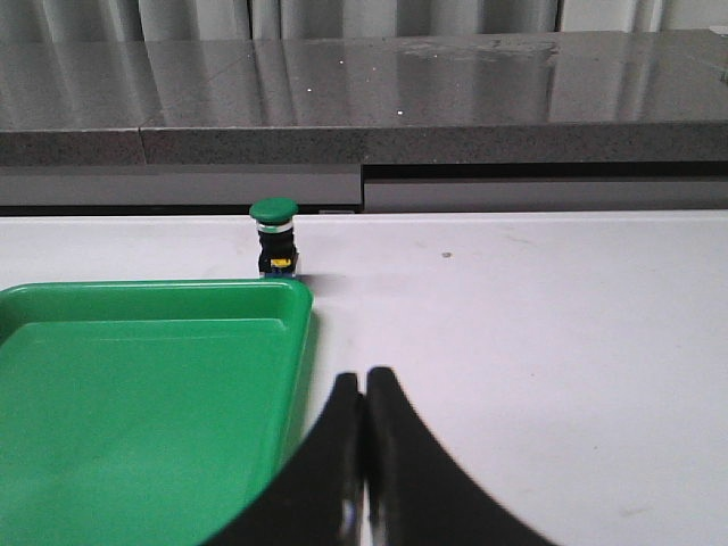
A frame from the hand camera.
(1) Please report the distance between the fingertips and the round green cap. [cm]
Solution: 33.8
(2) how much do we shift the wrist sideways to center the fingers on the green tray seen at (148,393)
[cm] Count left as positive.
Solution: +14.5
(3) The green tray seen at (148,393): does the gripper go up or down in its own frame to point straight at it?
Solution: down
